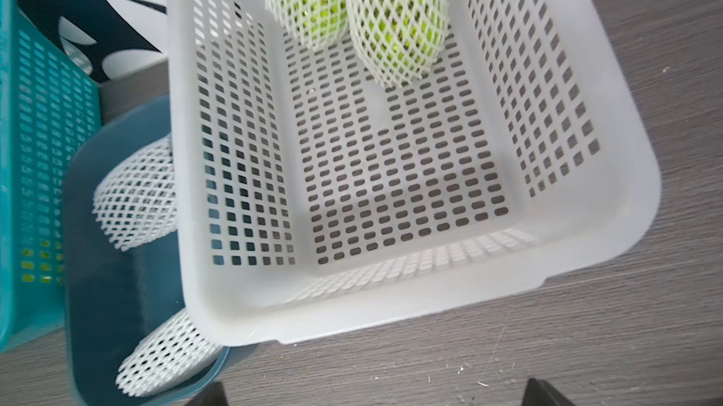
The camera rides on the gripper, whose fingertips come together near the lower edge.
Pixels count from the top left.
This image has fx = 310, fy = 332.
**Looking through the gripper camera, what's the vertical distance between the gripper's aim line and the teal basket at (28,109) (millimetres)?**
44 up

**How far off is the teal basket at (28,109) from whoever took this picture (millimetres)?**
291

**How much lateral travel brings the tool tip in line with the teal basket at (28,109) (millimetres)?**
336 to the left

